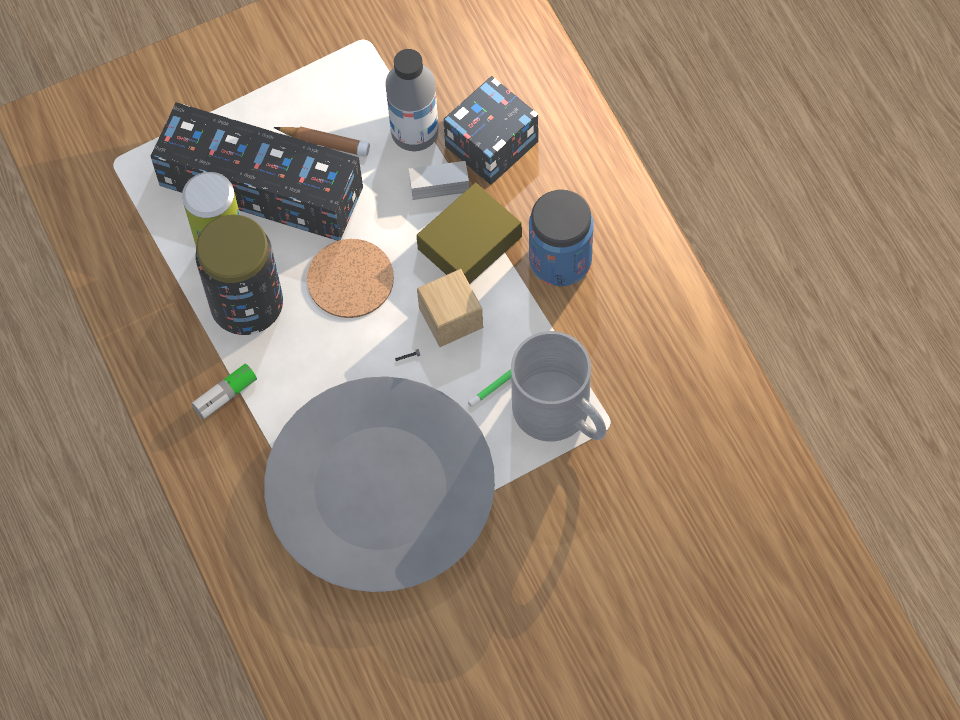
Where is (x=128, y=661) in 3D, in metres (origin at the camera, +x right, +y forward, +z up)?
(-0.478, 3.164, -0.410)

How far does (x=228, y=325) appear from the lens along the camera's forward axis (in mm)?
2429

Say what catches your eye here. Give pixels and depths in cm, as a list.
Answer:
- battery (224, 391): 240.2 cm
- block (450, 308): 240.1 cm

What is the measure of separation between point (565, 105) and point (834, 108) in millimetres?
1041

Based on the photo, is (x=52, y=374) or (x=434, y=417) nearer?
(x=434, y=417)

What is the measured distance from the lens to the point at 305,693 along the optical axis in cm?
228.8

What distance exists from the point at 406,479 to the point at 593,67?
1316mm

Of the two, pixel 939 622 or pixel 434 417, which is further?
pixel 939 622

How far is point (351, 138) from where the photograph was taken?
2.531m

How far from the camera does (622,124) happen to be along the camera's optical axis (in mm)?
3493

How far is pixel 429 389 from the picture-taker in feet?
7.865

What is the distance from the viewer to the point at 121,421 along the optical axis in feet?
10.863

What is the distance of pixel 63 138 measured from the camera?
255.5 cm

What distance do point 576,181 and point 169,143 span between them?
0.438m

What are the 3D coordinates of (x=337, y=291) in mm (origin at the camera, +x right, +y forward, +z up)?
(-151, 2464, 73)

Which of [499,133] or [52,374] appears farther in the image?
[52,374]

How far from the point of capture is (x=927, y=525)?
3.218 meters

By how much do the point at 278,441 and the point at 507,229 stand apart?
0.332 meters
